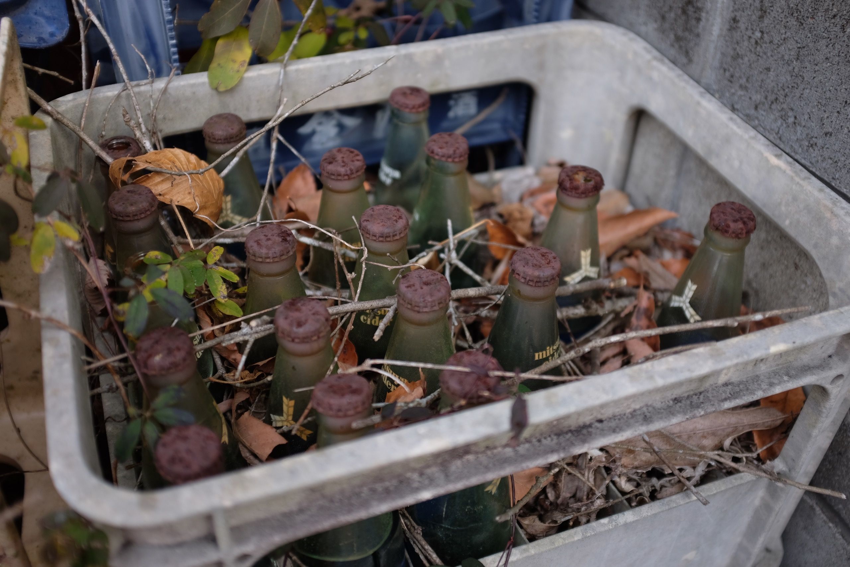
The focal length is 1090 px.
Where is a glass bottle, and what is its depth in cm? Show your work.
Pixel: (575, 237)
Opposite edges: (575, 166), (577, 337)
Size in pixels = sqrt((577 - 575)^2 + (337 - 166)^2) = 171 px
Physical size: about 11.5 cm
Distance from the camera = focal length * physical size / size in pixels = 1090 * 11.5 / 171 = 73.3 cm
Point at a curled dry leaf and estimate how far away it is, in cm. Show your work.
Pixel: (695, 436)
Opposite edges: (617, 458), (784, 412)
Size in pixels = sqrt((784 - 617)^2 + (458 - 412)^2) = 173 px
Physical size: about 10.8 cm
Distance from the camera = focal length * physical size / size in pixels = 1090 * 10.8 / 173 = 68.0 cm
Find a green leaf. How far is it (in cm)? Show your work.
Pixel: (229, 59)
Opposite edges: (217, 90), (243, 27)
Size in pixels = sqrt((243 - 217)^2 + (90 - 27)^2) = 68 px
Physical size: about 4.7 cm
Distance from the camera = focal length * physical size / size in pixels = 1090 * 4.7 / 68 = 75.3 cm
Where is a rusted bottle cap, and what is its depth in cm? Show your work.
Pixel: (189, 454)
Opposite edges: (154, 458), (222, 450)
Size in pixels = sqrt((222 - 154)^2 + (458 - 450)^2) = 68 px
Physical size: about 3.3 cm
Distance from the camera = focal length * physical size / size in pixels = 1090 * 3.3 / 68 = 52.9 cm
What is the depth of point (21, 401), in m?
0.709
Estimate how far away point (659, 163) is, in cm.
86.4
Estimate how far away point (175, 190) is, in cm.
67.6
